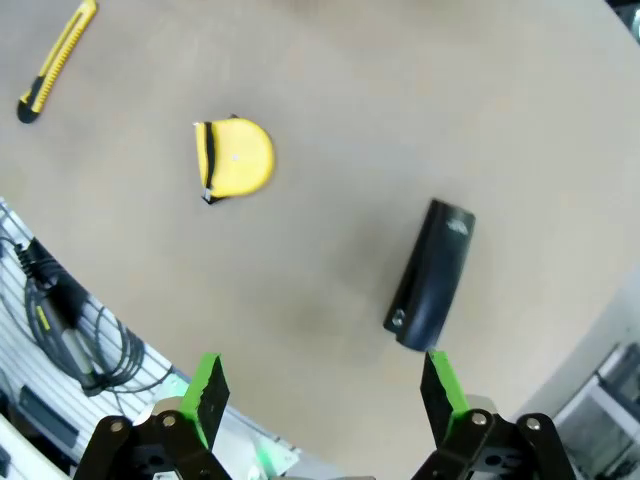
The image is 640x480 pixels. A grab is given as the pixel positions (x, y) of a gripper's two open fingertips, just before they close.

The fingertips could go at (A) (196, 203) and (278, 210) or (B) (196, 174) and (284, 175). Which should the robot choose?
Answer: B

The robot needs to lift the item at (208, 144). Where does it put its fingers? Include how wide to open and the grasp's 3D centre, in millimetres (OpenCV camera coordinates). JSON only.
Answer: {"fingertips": [[233, 209], [245, 108]], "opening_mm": 82, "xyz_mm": [-65, -72, 280]}

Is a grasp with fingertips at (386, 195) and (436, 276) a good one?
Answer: No

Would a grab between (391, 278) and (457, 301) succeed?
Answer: Yes

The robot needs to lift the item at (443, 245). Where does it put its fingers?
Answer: [[392, 271], [466, 281]]

